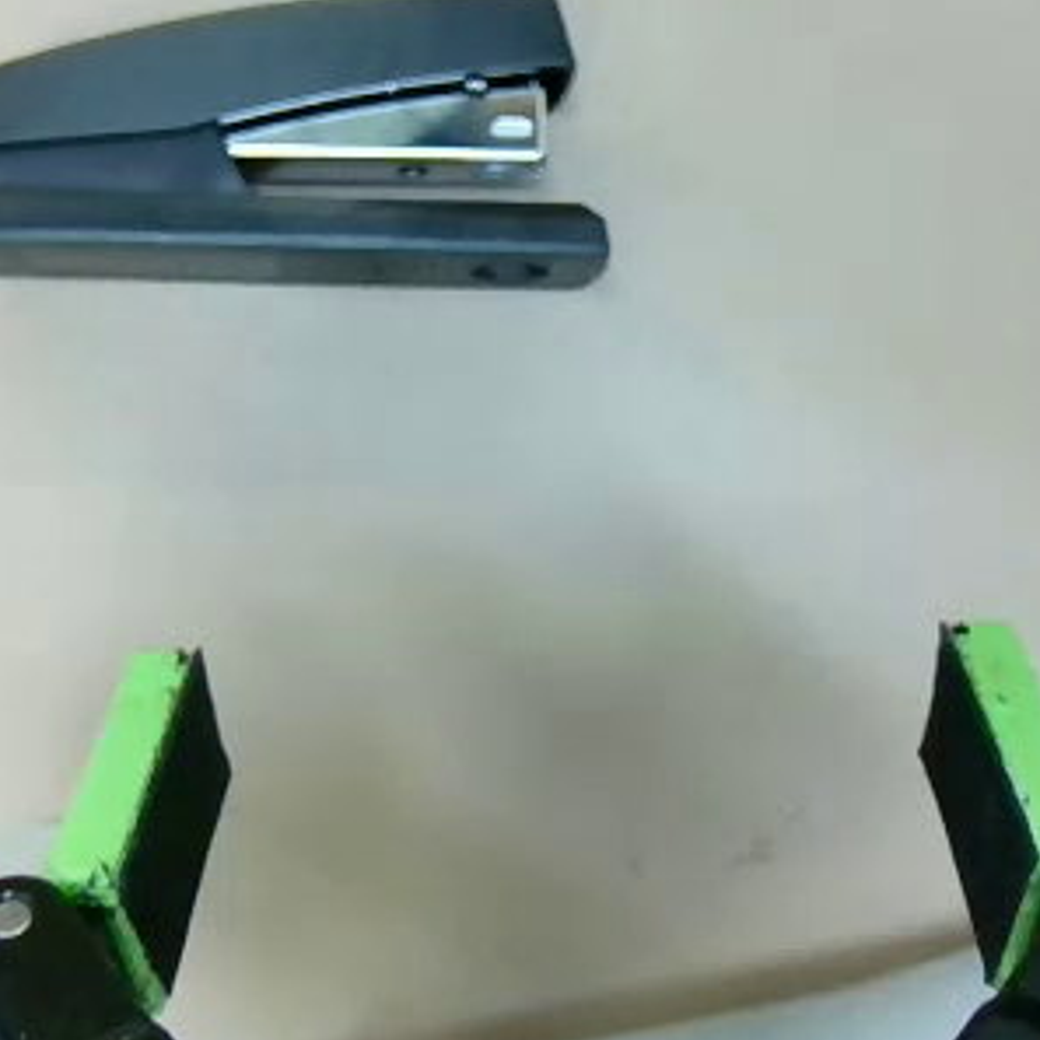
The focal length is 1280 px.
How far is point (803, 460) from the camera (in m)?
0.256
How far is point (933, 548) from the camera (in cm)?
25.7
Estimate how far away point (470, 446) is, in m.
0.248
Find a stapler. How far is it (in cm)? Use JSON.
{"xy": [183, 145], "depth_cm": 22.1}
